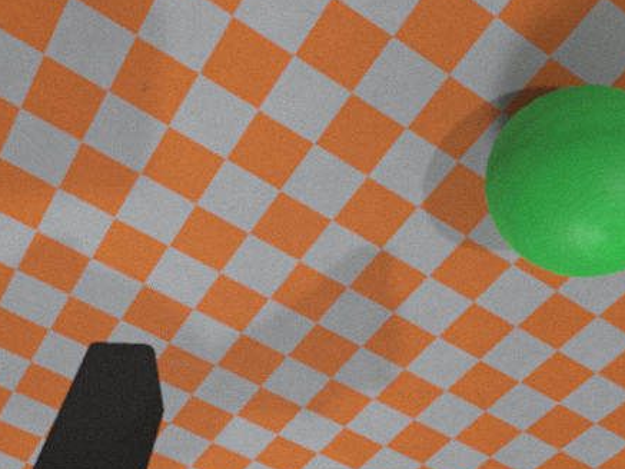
The estimated depth of the ball @ (587, 180) from the camera is 12.5 cm.
The distance from the camera to point (394, 411) is 21.3 cm.
Measured in 3D, the distance from point (456, 448) to the ball @ (587, 180) is 12.4 cm.
Comparing point (456, 448) and point (333, 13), the more distant object is point (456, 448).
